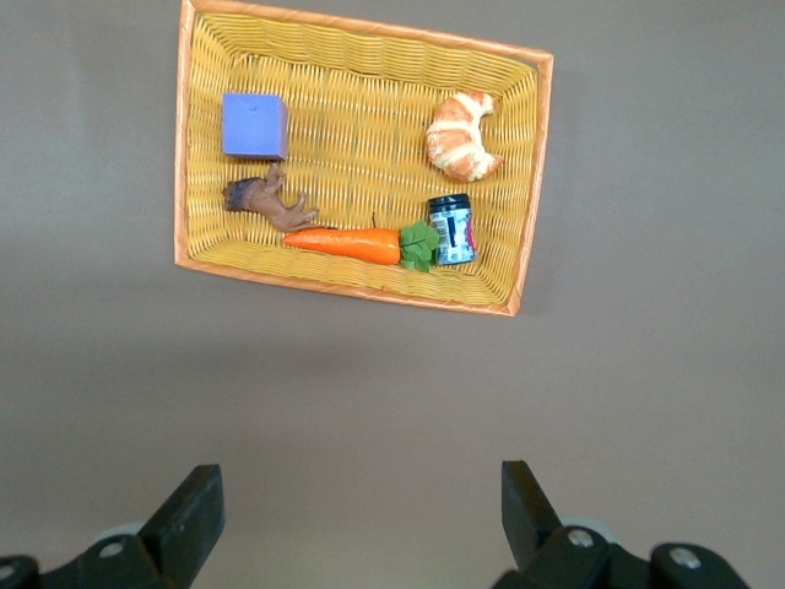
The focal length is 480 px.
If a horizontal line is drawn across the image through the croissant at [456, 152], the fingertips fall below it.
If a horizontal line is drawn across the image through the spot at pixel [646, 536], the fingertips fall above it.
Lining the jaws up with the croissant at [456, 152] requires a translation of 8.4 cm right and 17.7 cm up.
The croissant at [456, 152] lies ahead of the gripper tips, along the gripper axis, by 39.0 cm.
